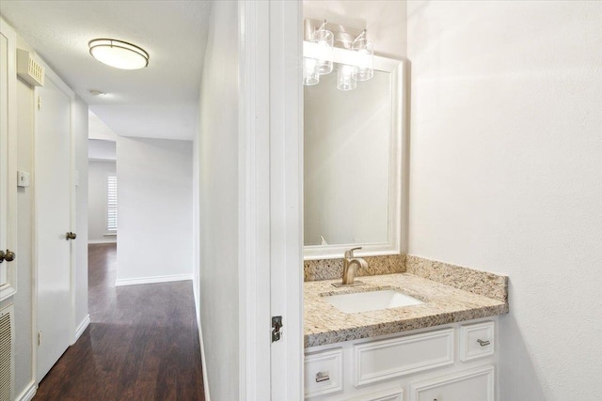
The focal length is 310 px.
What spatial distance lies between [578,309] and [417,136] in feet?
3.40

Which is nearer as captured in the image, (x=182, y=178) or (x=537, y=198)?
(x=537, y=198)

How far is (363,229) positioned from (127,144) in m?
4.44

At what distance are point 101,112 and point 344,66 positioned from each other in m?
3.11

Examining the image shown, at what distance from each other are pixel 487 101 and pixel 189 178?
463cm

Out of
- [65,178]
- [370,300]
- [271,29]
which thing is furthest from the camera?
[65,178]

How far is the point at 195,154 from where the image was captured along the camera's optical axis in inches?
160

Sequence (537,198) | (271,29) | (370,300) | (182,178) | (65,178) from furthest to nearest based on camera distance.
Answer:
(182,178)
(65,178)
(370,300)
(537,198)
(271,29)

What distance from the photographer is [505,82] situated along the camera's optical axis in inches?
49.2

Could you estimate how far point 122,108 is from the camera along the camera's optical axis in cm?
338

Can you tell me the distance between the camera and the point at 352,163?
1.73 m

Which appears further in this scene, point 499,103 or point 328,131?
point 328,131

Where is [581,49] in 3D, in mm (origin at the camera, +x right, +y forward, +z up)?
(911, 1000, 491)

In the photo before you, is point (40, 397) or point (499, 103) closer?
point (499, 103)

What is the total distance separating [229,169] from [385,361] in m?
0.83

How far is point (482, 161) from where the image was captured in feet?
4.42

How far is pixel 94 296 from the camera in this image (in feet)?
13.7

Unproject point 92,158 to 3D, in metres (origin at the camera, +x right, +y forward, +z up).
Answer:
(-5.42, 8.02, 1.10)

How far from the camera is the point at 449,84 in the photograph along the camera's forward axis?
1.51 m

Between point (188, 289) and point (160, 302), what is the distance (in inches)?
24.0

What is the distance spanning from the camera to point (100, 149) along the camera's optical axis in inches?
279

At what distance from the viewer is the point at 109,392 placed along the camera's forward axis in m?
2.09

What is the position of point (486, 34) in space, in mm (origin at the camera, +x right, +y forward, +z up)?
(801, 1329, 718)
